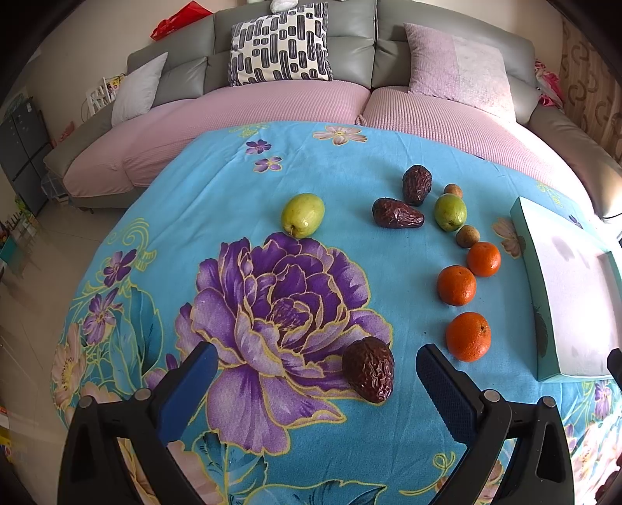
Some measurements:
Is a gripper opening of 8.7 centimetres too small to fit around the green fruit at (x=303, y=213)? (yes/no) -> No
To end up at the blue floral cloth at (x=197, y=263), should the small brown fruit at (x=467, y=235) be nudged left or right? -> left
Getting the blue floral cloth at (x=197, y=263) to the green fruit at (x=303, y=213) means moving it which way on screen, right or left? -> right
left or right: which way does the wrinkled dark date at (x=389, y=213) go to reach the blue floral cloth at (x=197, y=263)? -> left
